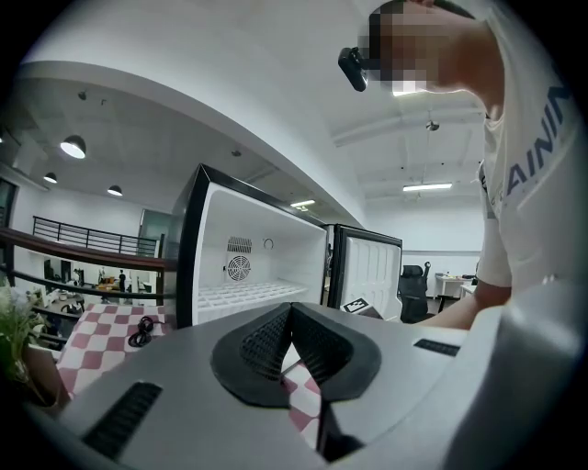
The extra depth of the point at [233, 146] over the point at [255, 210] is 79 inches.
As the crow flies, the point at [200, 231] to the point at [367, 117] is 120 inches.
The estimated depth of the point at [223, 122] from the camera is 36 inches.
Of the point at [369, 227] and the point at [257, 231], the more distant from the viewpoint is the point at [369, 227].
